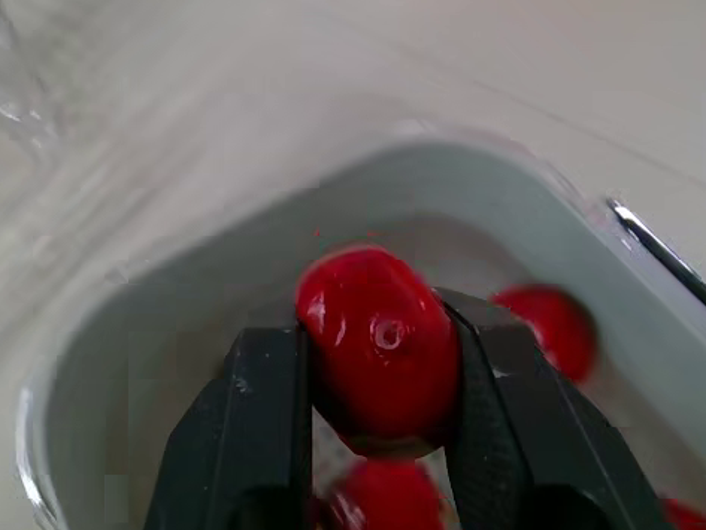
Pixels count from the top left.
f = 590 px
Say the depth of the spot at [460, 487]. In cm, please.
7.7 centimeters.

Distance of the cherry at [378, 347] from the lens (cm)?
7.7 centimeters.

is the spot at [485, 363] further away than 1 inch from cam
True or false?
True.

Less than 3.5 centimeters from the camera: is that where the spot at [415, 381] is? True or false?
False.

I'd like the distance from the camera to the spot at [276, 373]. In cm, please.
6.8 centimeters.

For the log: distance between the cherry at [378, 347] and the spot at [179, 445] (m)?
0.028 meters.

